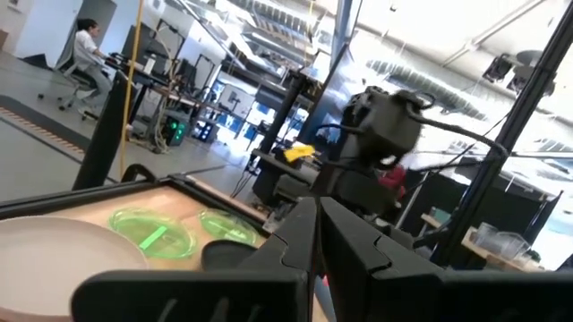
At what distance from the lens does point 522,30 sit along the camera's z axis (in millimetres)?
2791

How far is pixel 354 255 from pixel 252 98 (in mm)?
5016

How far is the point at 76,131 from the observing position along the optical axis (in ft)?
10.46

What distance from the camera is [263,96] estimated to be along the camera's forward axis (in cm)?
491.0

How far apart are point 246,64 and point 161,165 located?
2.54 m

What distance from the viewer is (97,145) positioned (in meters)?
1.65

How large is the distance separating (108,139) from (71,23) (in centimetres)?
414.6

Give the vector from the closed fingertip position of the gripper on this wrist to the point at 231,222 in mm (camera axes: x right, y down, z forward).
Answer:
(-153, 127, 614)

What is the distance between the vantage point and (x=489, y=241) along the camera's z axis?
6.864ft

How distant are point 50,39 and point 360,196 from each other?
588.8cm

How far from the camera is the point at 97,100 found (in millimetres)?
3697

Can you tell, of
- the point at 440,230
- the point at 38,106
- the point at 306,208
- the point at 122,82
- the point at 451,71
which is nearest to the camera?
the point at 306,208

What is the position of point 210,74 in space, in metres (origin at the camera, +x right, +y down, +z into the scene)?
(-1.303, -1.493, 4.834)

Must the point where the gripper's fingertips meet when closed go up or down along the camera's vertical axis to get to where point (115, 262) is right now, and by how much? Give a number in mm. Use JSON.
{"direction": "down", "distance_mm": 117}

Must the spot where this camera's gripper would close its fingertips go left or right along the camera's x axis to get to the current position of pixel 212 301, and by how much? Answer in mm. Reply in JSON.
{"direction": "left", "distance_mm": 20}

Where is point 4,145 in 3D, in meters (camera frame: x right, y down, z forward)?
(-2.201, -0.144, 2.225)

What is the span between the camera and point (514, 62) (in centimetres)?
303.8

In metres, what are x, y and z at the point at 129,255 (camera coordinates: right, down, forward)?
(-0.235, 0.135, 0.425)

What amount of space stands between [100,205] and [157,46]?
392.2 cm

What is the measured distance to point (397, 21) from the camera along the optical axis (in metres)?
3.48

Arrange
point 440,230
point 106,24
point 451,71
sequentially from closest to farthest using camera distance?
point 440,230 → point 451,71 → point 106,24

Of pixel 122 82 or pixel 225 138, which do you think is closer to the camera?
pixel 122 82

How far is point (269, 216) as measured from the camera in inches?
34.12

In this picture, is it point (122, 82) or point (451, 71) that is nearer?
point (122, 82)

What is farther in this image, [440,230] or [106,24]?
[106,24]

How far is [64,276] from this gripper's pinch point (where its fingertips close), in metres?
0.37

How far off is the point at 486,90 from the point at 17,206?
4.61m
